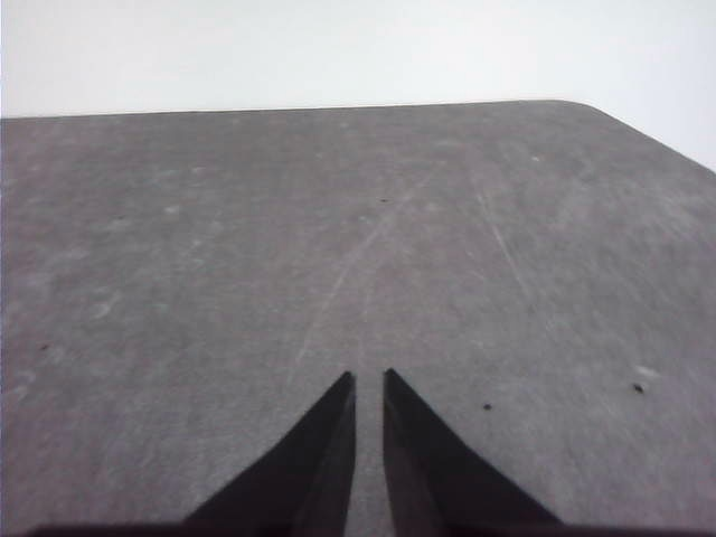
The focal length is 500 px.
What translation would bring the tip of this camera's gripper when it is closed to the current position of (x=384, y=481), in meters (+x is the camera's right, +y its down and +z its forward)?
(0.007, 0.069, 0.109)

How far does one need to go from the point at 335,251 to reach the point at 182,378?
15.8cm

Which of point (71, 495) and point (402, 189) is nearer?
point (71, 495)

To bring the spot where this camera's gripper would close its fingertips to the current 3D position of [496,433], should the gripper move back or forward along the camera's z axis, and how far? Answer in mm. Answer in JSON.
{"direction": "forward", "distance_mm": 135}

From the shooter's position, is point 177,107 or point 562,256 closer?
point 562,256

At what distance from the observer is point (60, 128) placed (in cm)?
59.5

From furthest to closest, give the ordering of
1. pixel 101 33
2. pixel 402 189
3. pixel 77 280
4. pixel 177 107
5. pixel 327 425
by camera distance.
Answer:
pixel 177 107
pixel 101 33
pixel 402 189
pixel 77 280
pixel 327 425

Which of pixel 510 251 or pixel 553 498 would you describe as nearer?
pixel 553 498

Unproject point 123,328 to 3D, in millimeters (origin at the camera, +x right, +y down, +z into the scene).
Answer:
(-149, 38, 311)

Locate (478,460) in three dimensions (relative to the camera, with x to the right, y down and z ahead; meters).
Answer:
(0.018, 0.031, 0.082)

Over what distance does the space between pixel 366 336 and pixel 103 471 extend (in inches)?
6.08

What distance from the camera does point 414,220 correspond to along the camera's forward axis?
0.44 metres

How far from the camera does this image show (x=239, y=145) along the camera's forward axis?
1.868 ft

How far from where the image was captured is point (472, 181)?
516 millimetres

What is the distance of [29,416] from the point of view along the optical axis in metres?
0.25

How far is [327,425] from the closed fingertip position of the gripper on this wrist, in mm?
31

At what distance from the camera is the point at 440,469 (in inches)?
3.07

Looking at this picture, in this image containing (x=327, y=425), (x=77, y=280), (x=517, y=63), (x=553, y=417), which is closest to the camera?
(x=327, y=425)

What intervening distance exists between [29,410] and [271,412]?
4.79 inches

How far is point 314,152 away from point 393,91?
20.6cm

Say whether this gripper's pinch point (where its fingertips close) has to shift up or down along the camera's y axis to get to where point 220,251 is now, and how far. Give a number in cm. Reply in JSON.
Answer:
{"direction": "up", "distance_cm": 4.2}

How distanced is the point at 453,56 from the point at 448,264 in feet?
1.39

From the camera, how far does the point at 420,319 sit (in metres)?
0.33

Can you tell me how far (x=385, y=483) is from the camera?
232 millimetres

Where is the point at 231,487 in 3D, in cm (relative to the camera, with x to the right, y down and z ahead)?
(-2.0, 3.3, 7.5)

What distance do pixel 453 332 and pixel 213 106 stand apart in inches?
19.61

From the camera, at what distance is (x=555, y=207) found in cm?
47.6
